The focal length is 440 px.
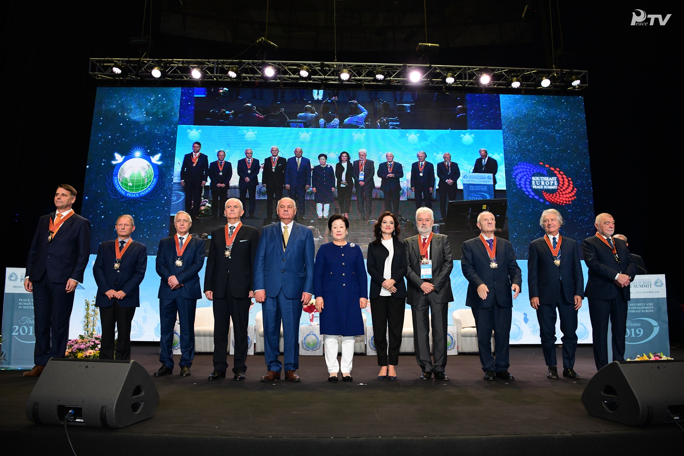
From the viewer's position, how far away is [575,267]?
14.0 feet

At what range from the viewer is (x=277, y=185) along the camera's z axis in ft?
25.7

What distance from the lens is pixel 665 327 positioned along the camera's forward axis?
4867mm

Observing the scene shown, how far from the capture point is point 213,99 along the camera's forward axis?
26.0ft

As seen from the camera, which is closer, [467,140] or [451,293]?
[451,293]

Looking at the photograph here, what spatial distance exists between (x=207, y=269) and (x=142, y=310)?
3.94 meters

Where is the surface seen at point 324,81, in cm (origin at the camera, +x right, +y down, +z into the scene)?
(-32, -257, 778)

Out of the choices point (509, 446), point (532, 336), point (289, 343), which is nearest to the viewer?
point (509, 446)

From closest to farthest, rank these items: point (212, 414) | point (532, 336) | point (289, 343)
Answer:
1. point (212, 414)
2. point (289, 343)
3. point (532, 336)

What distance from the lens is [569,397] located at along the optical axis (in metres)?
3.21

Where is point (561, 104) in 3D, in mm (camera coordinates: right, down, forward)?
(4028, -2260, 8094)

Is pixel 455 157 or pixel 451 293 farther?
pixel 455 157

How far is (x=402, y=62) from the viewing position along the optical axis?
359 inches

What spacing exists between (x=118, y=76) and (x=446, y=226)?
248 inches

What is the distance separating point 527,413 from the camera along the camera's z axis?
2695 millimetres

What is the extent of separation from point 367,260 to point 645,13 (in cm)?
687

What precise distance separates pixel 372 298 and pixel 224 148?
493 centimetres

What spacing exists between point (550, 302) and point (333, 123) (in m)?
5.08

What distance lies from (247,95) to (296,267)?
5.02 meters

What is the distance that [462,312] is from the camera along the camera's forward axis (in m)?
6.65

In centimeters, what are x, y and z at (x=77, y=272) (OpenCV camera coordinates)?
(-246, 41, 412)

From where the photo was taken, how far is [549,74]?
788 cm

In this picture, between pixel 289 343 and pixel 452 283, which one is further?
pixel 452 283
